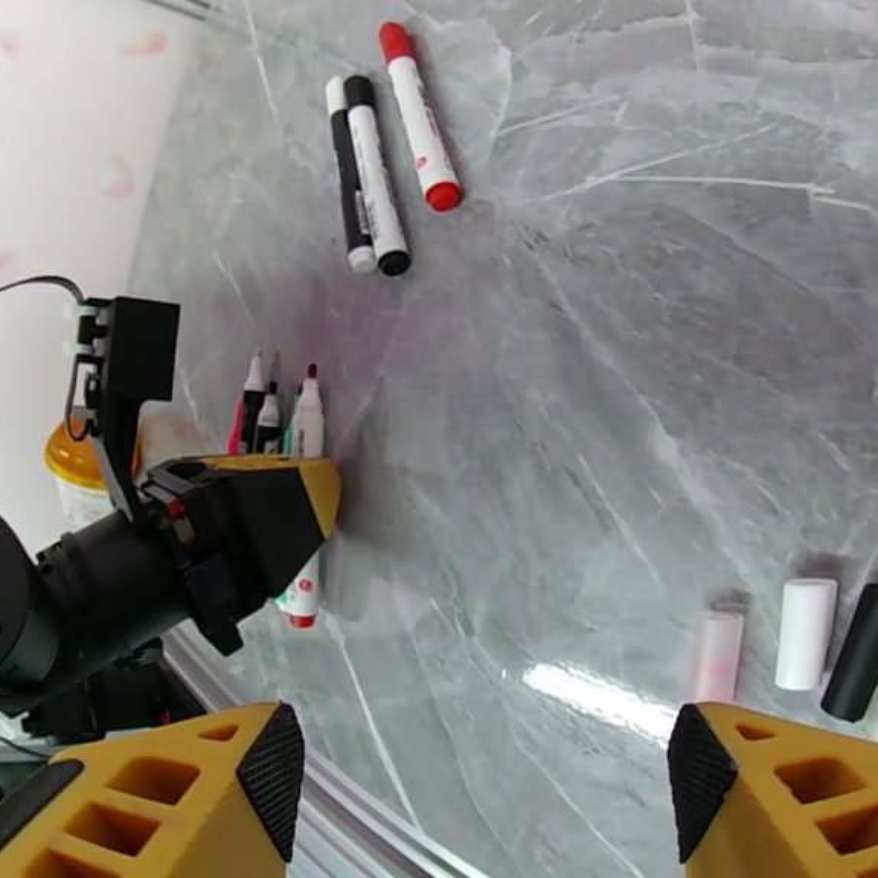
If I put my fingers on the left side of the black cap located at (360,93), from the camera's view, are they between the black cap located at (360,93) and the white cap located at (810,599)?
no
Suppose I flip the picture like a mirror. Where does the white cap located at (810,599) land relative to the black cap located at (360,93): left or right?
left
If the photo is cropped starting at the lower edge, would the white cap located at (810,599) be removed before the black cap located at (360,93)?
yes
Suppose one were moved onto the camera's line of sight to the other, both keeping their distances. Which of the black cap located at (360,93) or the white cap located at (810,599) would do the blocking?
the white cap
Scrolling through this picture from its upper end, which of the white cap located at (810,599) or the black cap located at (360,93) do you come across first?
the black cap
